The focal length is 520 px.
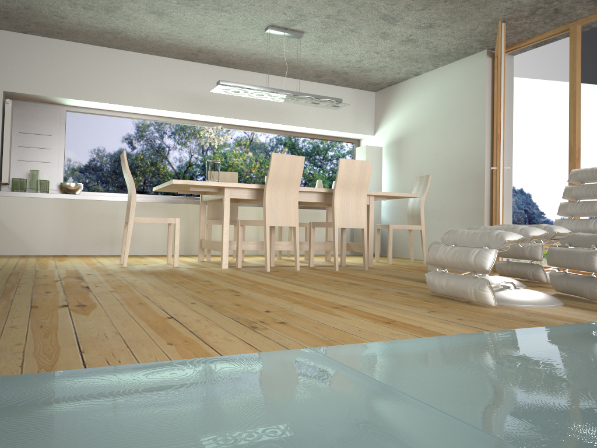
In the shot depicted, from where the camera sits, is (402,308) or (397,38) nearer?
(402,308)

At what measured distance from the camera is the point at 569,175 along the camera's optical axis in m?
4.65

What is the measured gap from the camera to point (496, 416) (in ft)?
3.57

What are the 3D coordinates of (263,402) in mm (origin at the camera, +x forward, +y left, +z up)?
(1138, 76, -426)

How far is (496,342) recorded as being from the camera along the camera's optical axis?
1.82m

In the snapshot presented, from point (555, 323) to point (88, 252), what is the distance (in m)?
5.16

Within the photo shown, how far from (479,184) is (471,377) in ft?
15.9

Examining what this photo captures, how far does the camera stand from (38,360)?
4.71 ft

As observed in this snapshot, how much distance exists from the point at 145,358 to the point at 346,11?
13.9ft

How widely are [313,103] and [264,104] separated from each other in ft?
5.06

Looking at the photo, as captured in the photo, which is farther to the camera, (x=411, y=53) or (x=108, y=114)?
(x=108, y=114)

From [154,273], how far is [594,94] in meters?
4.27

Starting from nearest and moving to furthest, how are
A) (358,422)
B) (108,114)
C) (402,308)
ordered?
(358,422) < (402,308) < (108,114)

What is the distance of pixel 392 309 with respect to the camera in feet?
8.21

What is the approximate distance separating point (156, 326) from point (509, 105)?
17.4 feet

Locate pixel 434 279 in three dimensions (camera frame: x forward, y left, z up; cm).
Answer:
(300, -79, -41)

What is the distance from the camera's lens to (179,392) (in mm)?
1191

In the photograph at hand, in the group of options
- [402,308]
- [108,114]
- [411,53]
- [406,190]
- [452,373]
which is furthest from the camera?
[406,190]

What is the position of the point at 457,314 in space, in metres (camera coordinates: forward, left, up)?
(2.40, -0.74, -0.49)

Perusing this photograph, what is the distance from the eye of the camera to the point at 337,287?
334 centimetres

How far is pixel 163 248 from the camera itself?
6.36 m

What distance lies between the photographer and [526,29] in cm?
525

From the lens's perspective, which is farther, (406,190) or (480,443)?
(406,190)
